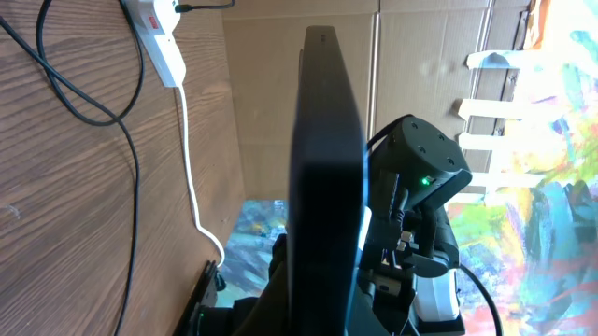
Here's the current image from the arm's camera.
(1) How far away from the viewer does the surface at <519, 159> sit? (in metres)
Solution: 0.959 m
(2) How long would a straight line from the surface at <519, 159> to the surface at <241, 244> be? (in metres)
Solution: 0.995 m
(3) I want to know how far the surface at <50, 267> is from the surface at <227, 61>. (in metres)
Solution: 0.719 m
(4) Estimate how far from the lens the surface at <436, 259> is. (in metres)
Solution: 0.269 m
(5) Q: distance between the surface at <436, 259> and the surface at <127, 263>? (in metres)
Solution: 0.387 m
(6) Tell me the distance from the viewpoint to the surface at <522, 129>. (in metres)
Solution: 0.916 m
